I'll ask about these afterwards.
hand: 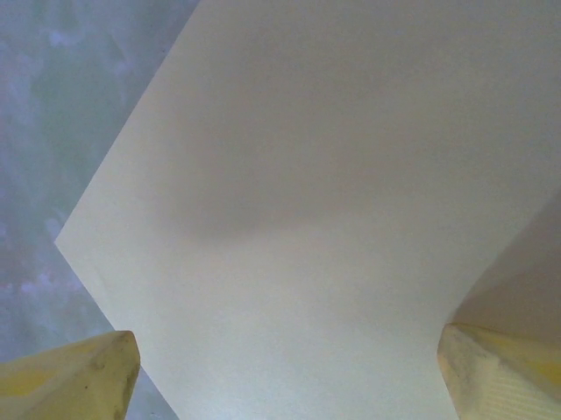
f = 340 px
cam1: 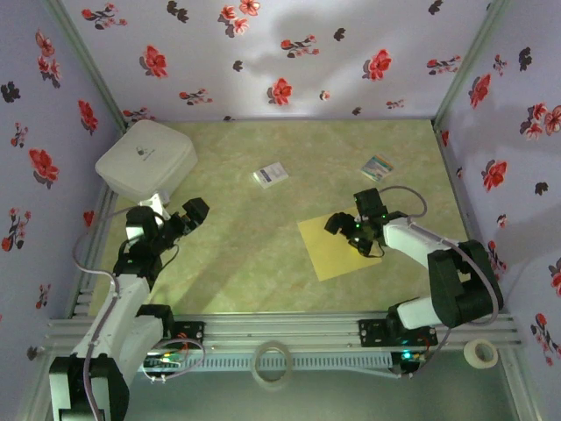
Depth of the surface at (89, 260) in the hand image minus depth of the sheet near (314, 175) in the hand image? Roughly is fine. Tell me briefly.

By about 6 centimeters.

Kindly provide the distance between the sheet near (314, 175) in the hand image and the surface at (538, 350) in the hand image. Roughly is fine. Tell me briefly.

7 centimeters

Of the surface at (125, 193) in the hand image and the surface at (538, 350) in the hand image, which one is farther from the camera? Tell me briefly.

The surface at (125, 193) in the hand image is more distant.

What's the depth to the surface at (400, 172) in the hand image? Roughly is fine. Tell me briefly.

Maybe 9 centimeters.

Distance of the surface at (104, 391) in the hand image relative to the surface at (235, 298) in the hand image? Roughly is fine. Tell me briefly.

approx 5 centimeters

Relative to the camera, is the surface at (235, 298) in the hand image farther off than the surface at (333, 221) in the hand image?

Yes

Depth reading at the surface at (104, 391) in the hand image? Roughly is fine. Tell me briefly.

It's about 8 centimeters away.

